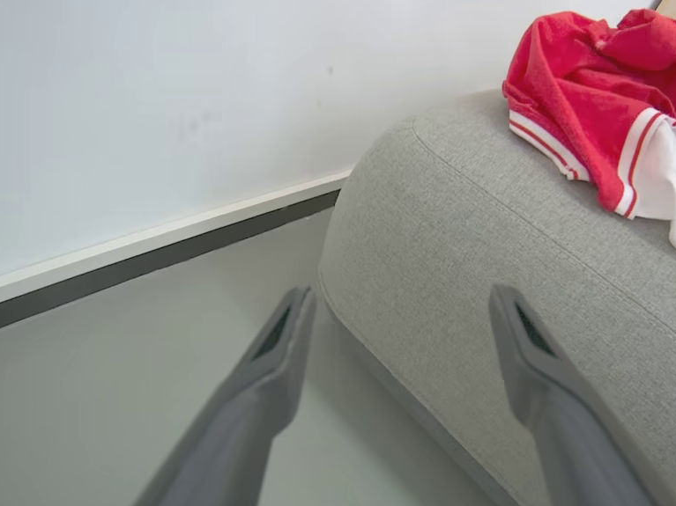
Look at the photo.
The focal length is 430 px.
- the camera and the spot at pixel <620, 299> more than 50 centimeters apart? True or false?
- False.
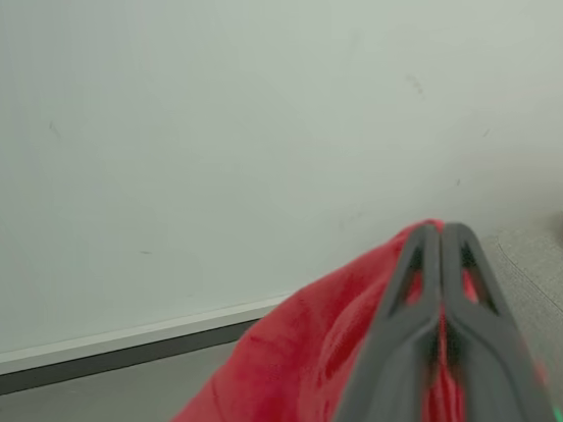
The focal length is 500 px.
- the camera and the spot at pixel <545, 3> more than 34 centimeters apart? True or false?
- True.
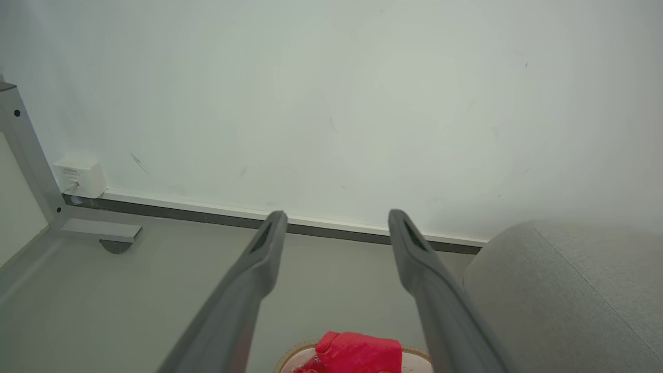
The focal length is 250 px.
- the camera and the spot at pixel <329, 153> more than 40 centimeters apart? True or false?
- True.
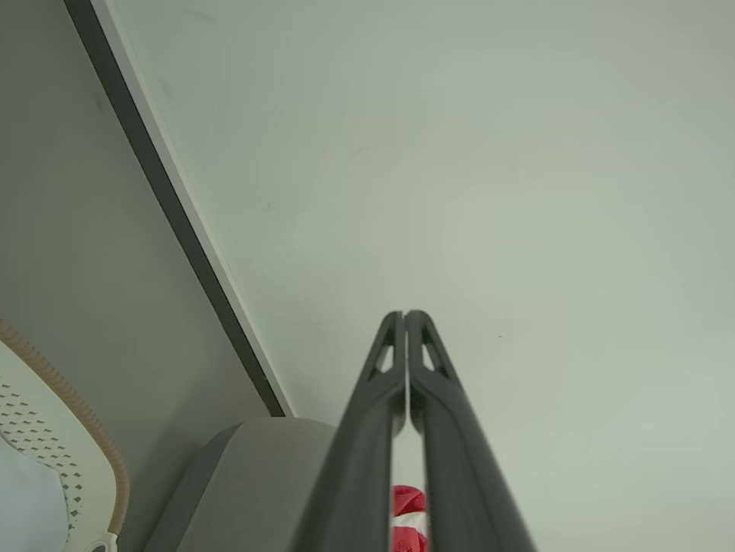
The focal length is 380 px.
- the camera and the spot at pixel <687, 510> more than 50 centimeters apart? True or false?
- True.
